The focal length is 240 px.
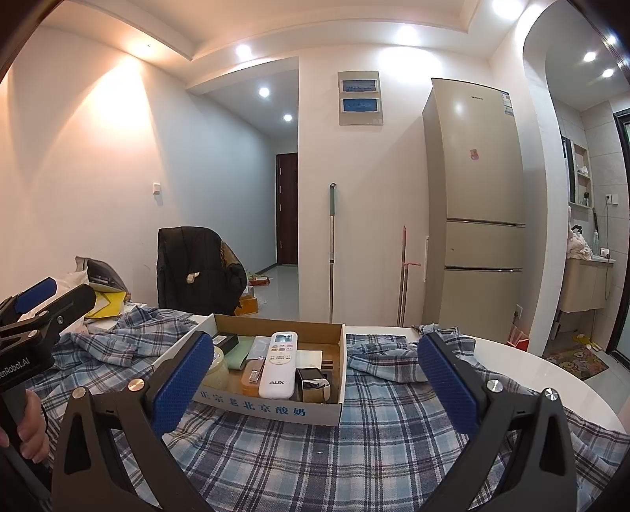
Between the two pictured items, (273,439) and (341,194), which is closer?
(273,439)

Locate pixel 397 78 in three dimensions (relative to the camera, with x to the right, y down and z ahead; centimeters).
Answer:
(64.2, -141.0, 137.1)

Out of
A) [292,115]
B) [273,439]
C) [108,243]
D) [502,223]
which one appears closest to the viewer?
[273,439]

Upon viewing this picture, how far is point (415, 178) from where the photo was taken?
4.935 feet

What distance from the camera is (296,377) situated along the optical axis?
0.872ft

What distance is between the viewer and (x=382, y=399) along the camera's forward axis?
0.849ft

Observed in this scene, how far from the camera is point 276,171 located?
4.37 m

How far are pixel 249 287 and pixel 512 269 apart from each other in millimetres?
2305

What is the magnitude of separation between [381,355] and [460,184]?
107.7 cm

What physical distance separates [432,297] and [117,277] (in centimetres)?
156.2

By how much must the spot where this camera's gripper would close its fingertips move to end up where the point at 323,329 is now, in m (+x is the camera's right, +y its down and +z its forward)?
(0.015, 0.072, 0.258)

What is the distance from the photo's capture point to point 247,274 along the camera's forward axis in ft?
11.40

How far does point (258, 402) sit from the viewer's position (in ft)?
0.72

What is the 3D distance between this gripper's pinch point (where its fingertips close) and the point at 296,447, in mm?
160

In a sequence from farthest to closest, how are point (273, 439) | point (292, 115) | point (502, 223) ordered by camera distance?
point (292, 115), point (502, 223), point (273, 439)

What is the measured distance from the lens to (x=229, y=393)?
220 mm

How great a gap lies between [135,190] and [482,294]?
98.78 inches

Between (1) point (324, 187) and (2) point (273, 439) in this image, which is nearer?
(2) point (273, 439)

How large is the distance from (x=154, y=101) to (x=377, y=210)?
216.1cm

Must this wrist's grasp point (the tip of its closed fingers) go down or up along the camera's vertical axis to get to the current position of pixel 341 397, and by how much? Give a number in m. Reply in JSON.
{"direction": "down", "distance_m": 0.101}

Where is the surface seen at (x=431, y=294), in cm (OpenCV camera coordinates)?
(73.4, 19.3, 137.7)

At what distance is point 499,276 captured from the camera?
1.03 metres

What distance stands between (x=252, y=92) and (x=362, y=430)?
3.07 metres

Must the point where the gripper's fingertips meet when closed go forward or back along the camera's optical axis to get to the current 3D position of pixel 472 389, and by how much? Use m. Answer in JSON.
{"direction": "back", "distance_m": 0.070}

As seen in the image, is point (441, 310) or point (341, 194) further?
point (341, 194)

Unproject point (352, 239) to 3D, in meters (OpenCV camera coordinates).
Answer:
(0.271, -0.167, 1.684)

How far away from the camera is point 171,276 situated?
1.40m
